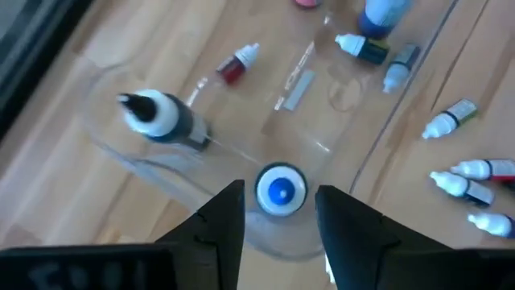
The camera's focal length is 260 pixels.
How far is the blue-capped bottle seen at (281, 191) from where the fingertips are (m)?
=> I estimate 0.139 meters.
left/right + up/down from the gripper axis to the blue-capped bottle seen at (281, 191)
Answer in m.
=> It's 0.010 meters right and 0.067 meters down in the gripper's frame.
